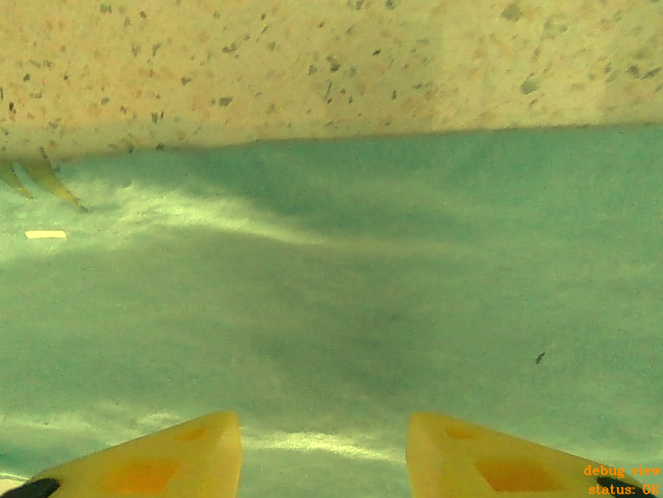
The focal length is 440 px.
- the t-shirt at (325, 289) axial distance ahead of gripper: 51 mm.
